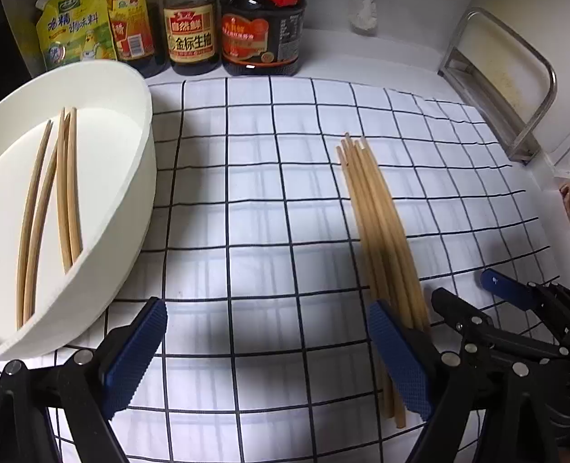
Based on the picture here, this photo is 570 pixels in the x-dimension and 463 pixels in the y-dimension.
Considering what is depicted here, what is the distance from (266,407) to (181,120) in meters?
0.265

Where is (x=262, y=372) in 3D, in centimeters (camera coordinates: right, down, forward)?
(-1.3, 9.1, 16.3)

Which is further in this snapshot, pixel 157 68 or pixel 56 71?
pixel 157 68

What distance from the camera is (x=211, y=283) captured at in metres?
0.186

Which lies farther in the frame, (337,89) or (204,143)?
(337,89)

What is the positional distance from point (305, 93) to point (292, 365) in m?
0.258

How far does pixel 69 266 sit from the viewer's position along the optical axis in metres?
0.147

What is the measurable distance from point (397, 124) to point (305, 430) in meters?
0.306

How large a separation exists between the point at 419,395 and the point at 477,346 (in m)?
0.069

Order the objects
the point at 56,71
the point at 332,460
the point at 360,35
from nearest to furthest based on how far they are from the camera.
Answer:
the point at 332,460
the point at 56,71
the point at 360,35

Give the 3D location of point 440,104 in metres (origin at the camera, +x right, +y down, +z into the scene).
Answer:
(0.217, -0.172, 0.312)

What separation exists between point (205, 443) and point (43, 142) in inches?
12.27

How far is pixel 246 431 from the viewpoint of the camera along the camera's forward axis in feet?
0.468

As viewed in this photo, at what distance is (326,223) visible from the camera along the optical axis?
21.9cm

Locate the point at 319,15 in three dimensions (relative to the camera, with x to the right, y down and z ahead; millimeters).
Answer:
(56, -311, 311)

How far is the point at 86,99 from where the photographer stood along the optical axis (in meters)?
0.216

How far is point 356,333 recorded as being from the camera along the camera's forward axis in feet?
0.596

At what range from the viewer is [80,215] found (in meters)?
0.170

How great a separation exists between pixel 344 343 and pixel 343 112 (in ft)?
0.748

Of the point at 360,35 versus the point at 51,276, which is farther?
the point at 360,35

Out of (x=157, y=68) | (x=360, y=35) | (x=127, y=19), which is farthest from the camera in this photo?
(x=360, y=35)

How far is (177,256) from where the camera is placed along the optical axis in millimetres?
192

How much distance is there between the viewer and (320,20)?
0.318 metres
